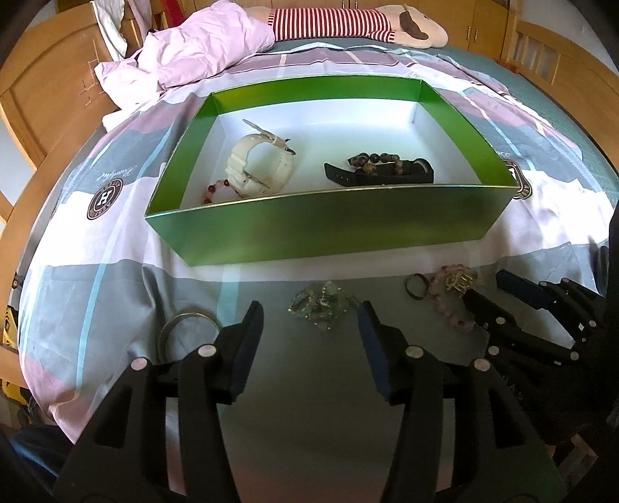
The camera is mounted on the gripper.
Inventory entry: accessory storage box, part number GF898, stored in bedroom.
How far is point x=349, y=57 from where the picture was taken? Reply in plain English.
That's 19.6 inches.
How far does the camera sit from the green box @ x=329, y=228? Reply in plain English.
6.2 inches.
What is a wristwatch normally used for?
It is worn on the wrist to tell the time.
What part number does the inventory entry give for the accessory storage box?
GF898
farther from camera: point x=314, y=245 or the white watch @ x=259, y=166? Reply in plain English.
It would be the white watch @ x=259, y=166.
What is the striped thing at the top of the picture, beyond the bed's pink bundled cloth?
A soft doll or plush toy
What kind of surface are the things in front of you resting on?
A bed with a patterned sheet
